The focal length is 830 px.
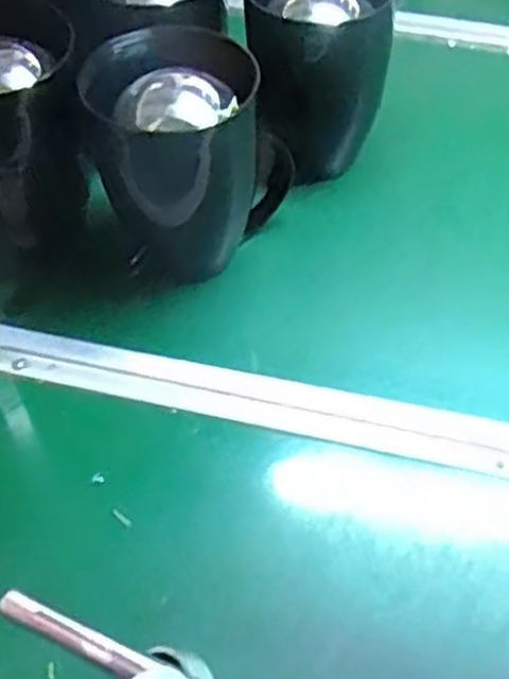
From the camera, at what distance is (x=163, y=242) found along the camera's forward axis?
729mm

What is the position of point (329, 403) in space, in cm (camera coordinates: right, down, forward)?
(5.9, 5.0, 64.4)

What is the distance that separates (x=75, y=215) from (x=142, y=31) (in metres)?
0.161

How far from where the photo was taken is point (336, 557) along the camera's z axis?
57.5 centimetres

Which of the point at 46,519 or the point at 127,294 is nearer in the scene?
the point at 46,519

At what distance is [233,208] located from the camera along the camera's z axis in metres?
0.717

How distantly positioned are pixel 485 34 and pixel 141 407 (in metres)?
0.600

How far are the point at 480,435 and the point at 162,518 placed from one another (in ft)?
0.793

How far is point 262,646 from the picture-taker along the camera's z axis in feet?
1.803

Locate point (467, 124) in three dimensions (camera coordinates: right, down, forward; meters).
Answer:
(0.233, -0.236, 0.883)

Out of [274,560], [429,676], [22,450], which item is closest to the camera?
[429,676]

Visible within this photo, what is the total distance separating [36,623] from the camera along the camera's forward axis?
0.498 meters

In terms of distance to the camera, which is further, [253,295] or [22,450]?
[253,295]

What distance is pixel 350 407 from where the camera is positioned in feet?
2.109

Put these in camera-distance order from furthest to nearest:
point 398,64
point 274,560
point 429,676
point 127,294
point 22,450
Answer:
point 398,64 > point 127,294 > point 22,450 > point 274,560 > point 429,676

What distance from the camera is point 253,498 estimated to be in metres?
0.603

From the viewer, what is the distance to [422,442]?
24.50 inches

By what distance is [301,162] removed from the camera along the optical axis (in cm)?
77.1

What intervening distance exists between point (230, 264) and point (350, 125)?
17.1 centimetres

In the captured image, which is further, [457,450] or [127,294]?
[127,294]

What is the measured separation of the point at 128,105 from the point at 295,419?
272 mm

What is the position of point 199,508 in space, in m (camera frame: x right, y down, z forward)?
(-0.038, 0.120, 0.601)

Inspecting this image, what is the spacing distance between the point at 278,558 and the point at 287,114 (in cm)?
38.3
